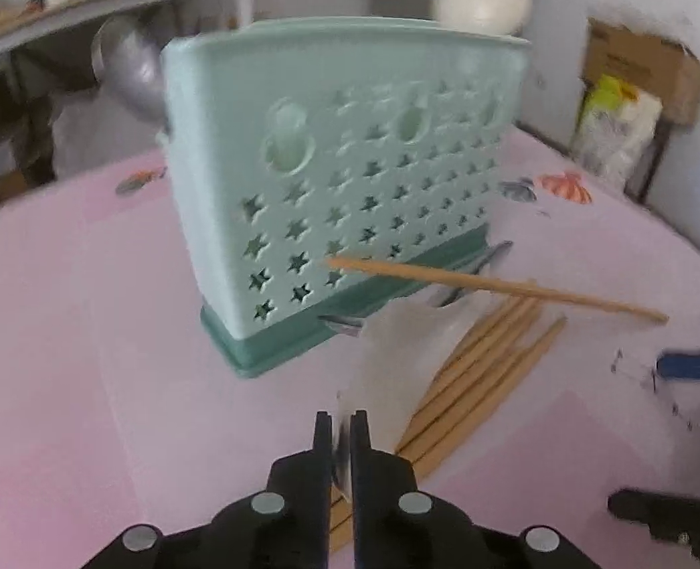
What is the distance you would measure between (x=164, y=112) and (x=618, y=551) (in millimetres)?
230

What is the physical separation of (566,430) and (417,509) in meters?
0.12

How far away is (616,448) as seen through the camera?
0.468ft

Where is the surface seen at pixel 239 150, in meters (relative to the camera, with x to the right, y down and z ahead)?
(-0.036, -0.045, 0.127)

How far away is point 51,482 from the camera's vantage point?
0.12m

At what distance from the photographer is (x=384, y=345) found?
7.11 inches

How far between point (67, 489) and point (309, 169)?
15.7 cm

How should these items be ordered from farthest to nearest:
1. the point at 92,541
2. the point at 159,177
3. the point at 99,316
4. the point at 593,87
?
the point at 593,87, the point at 159,177, the point at 99,316, the point at 92,541

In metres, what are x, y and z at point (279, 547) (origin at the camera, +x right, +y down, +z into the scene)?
(-0.013, 0.046, 0.061)

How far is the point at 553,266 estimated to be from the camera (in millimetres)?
245

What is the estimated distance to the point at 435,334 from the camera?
190 millimetres

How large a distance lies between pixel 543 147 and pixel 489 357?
36.9 cm

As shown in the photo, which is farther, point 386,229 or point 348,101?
point 386,229

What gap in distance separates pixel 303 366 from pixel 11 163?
1231 mm

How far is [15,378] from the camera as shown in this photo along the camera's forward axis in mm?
155

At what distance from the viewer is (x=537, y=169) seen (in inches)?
14.78

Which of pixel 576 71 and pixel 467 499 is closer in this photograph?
pixel 467 499

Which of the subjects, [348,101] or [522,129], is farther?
[522,129]

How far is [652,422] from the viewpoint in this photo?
152 millimetres

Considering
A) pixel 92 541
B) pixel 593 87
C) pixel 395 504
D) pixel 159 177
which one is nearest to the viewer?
pixel 395 504

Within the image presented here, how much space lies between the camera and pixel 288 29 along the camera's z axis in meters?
0.11

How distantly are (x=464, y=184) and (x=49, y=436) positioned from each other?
240 mm

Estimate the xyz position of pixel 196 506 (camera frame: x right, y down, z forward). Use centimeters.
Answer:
(-5.4, 7.7, 12.2)
